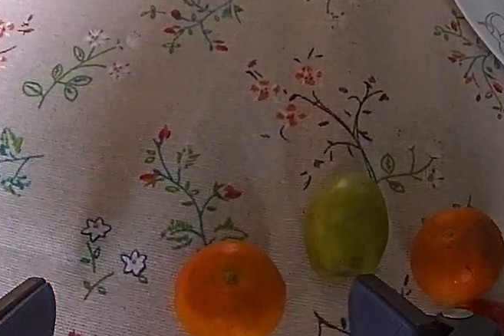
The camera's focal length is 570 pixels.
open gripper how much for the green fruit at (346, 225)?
~2.7 cm
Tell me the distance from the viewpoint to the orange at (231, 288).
~15.7 cm
